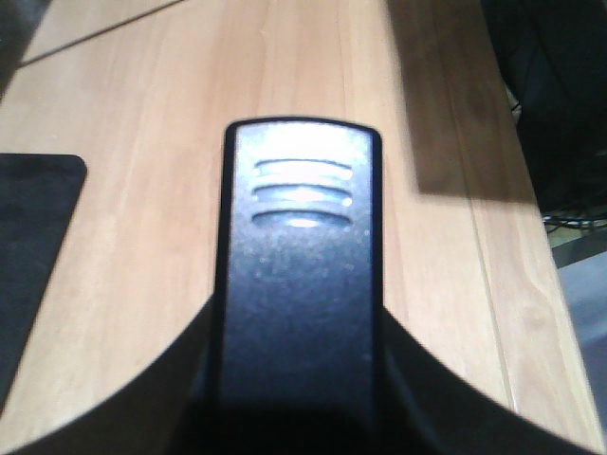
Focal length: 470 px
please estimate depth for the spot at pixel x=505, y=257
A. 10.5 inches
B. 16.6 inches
A. 10.5 inches
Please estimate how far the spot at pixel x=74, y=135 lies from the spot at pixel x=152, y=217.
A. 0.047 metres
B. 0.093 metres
B. 0.093 metres
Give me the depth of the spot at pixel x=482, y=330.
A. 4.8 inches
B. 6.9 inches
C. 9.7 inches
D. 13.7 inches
C. 9.7 inches
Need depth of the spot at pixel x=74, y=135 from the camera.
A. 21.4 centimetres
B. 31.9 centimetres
B. 31.9 centimetres
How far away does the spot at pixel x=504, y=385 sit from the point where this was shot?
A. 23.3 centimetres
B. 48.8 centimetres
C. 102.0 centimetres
A. 23.3 centimetres
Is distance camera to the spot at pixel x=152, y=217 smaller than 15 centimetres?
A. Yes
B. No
B. No
